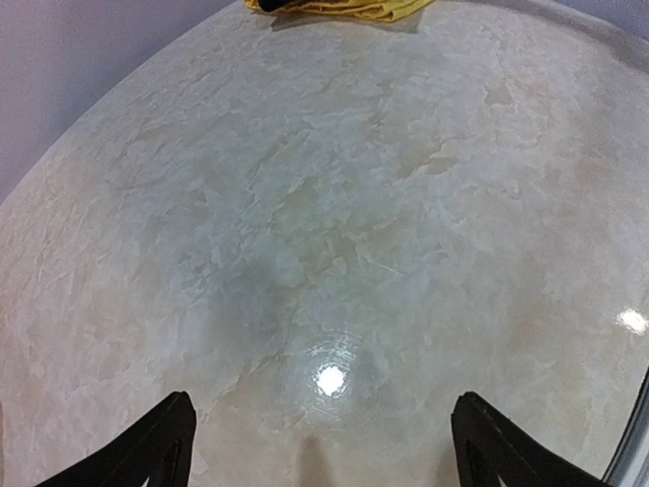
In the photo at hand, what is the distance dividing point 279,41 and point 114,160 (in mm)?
252

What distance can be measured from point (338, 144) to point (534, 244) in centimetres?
16.8

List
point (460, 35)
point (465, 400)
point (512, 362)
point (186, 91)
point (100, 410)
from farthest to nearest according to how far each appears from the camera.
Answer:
point (186, 91) → point (460, 35) → point (100, 410) → point (512, 362) → point (465, 400)

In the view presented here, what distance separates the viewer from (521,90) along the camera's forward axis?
0.895ft

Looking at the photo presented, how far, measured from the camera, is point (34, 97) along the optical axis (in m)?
0.37

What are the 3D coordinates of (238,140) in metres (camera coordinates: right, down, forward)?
(-0.076, -0.089, 0.301)

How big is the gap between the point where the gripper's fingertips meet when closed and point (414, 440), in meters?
0.10

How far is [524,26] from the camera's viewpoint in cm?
33.6

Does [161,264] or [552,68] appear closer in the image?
[161,264]

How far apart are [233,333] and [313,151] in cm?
15.4

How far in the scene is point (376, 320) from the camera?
0.644 ft

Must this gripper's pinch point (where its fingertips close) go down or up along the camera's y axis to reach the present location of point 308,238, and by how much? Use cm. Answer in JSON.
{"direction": "up", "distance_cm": 5.2}

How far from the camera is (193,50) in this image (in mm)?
440

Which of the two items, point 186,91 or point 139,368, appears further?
point 186,91

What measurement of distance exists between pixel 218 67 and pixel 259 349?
35.3 cm

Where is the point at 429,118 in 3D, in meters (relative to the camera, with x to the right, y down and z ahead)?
(0.091, -0.102, 0.272)

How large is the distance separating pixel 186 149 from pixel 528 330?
1.054 feet

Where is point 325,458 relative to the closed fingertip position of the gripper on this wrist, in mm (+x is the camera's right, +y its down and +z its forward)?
(1, 66, 68)

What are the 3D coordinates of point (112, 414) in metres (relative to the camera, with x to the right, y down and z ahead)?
(-0.148, 0.125, 0.191)

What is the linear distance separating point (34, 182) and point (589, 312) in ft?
2.04

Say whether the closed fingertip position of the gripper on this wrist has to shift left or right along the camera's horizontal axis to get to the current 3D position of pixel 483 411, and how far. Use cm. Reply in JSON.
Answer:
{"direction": "right", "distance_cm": 4.2}

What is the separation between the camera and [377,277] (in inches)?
8.26

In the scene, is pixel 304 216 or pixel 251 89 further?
pixel 251 89

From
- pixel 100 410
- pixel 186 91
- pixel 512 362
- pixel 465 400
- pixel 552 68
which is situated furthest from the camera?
pixel 186 91

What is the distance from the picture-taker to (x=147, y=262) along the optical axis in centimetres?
25.1

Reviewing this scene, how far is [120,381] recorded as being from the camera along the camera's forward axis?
0.20m

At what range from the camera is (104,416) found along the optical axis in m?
0.19
